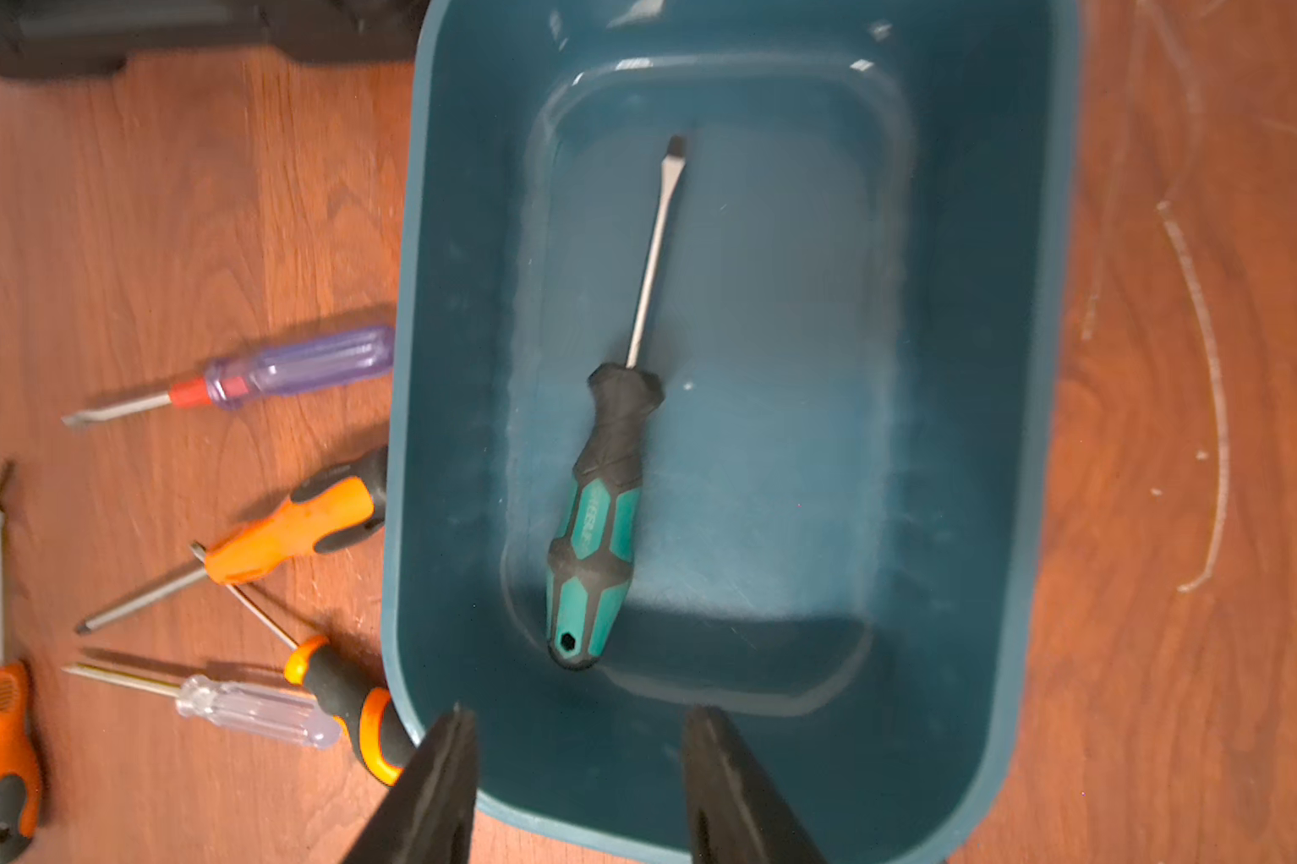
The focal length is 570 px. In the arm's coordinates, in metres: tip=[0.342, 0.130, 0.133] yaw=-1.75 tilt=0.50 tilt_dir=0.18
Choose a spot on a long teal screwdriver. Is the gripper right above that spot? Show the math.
Long teal screwdriver: at (592, 549)
Where the gripper would land: (655, 573)
Error right in the image ≈ -0.019 m
Error up in the image ≈ 0.012 m
Image right, in the arm's axes = (cos(yaw), sin(yaw)) = (cos(-1.75), sin(-1.75)) = (-0.178, -0.984)
Image up, in the arm's axes = (-sin(yaw), cos(yaw)) = (0.984, -0.178)
Move = error right · image right + error up · image up = -0.019 · (-0.178, -0.984) + 0.012 · (0.984, -0.178) = (0.015, 0.017) m
Target = tip + move = (0.342, 0.130) + (0.015, 0.017) = (0.357, 0.147) m
Distance to move = √(0.015² + 0.017²) = 0.023 m
Lined up (within 0.02 m)? 0.023 ≥ 0.02, so no
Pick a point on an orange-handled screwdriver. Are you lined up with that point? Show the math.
Orange-handled screwdriver: at (6, 774)
Where the gripper would land: (655, 573)
Error right in the image ≈ -0.299 m
Error up in the image ≈ -0.104 m
Image right, in the arm's axes = (cos(yaw), sin(yaw)) = (cos(-1.75), sin(-1.75)) = (-0.178, -0.984)
Image up, in the arm's axes = (-sin(yaw), cos(yaw)) = (0.984, -0.178)
Move = error right · image right + error up · image up = -0.299 · (-0.178, -0.984) + (-0.104) · (0.984, -0.178) = (-0.049, 0.313) m
Target = tip + move = (0.342, 0.130) + (-0.049, 0.313) = (0.293, 0.443) m
Distance to move = √((-0.049)² + 0.313²) = 0.317 m
Lined up (within 0.02 m)? 0.317 ≥ 0.02, so no
